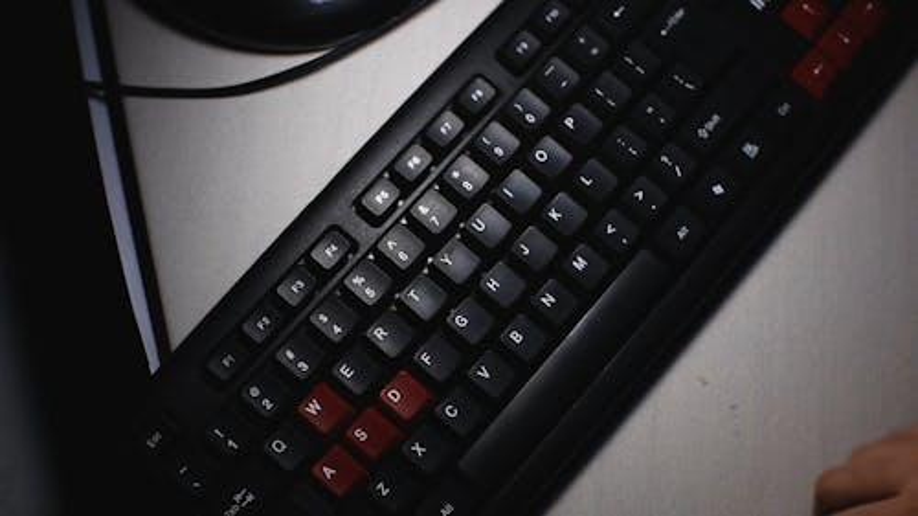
What does the red key at <325, 410> measure across? No need to be exact.
2 cm.
Determine the length of the keyboard key at <566, 371>. No need to be exact.
11 cm.
I'd like the distance from the camera to the keyboard key at <566, 371>. No need to be exact.
59 cm.
